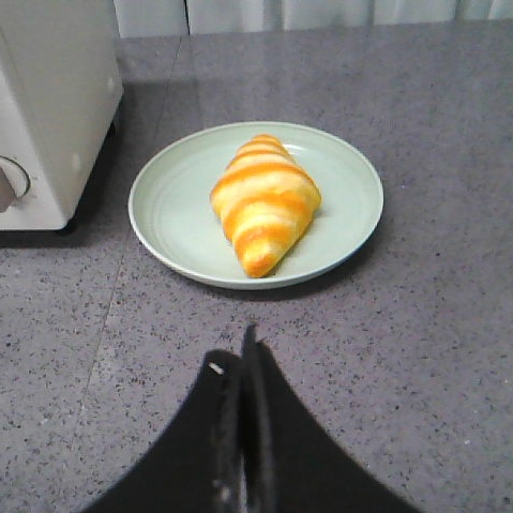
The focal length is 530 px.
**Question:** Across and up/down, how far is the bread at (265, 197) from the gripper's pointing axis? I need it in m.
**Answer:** The in-plane displacement from the gripper axis to the bread at (265, 197) amounts to 0.021 m to the right and 0.030 m down.

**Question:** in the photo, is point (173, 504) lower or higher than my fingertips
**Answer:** In the photo, point (173, 504) appears lower than the fingertips.

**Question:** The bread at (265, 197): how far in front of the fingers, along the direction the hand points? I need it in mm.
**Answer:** Still 267 mm.

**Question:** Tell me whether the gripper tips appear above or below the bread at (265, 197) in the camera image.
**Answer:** In the camera image, the gripper tips are below the bread at (265, 197).

